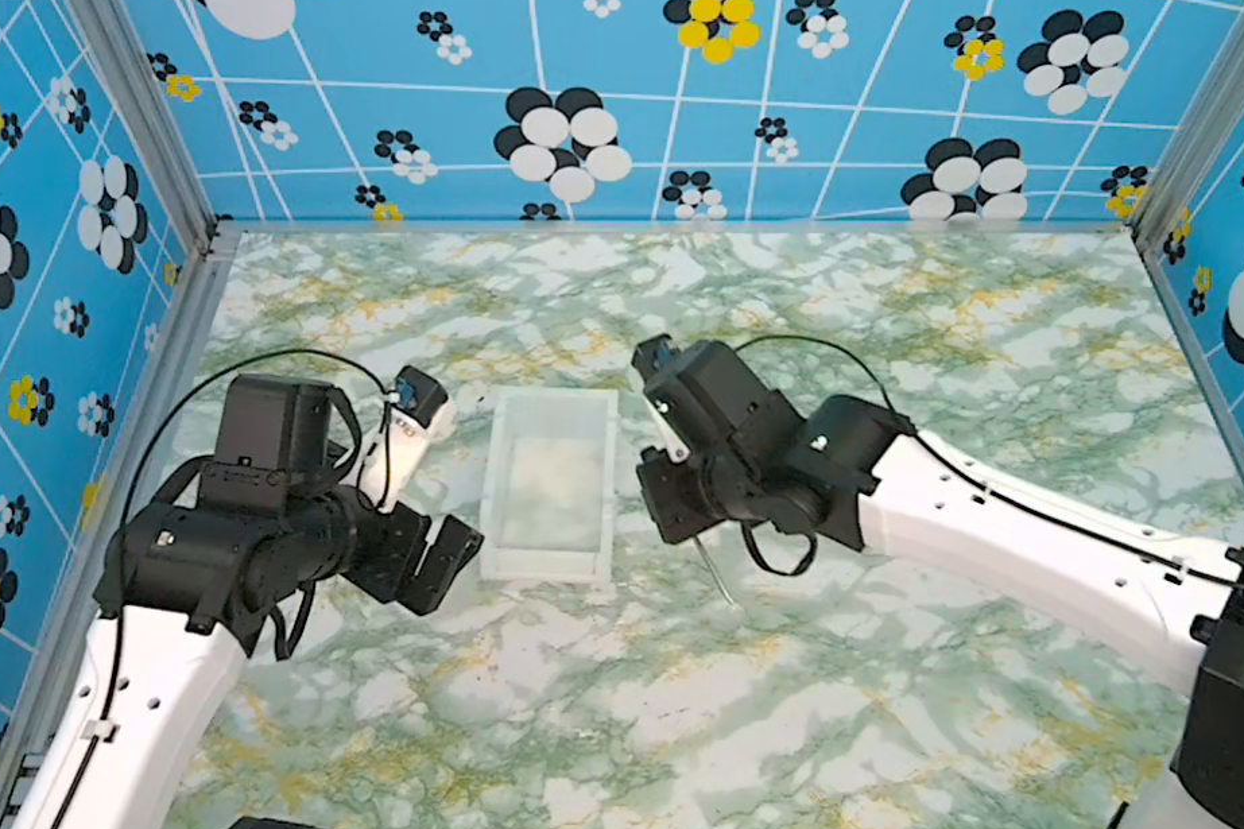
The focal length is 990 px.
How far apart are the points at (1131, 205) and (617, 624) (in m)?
0.834
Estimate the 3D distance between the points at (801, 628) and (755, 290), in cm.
41.1
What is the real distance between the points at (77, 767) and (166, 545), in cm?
10.6
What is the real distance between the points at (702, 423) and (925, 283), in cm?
62.9
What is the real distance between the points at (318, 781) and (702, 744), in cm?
32.2
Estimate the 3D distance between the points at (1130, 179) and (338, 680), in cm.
104.9
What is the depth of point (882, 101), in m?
1.127
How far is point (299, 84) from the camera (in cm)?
109.7
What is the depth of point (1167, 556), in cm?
47.7
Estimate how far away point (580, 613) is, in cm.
91.6
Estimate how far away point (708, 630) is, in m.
0.907
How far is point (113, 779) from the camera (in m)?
0.435
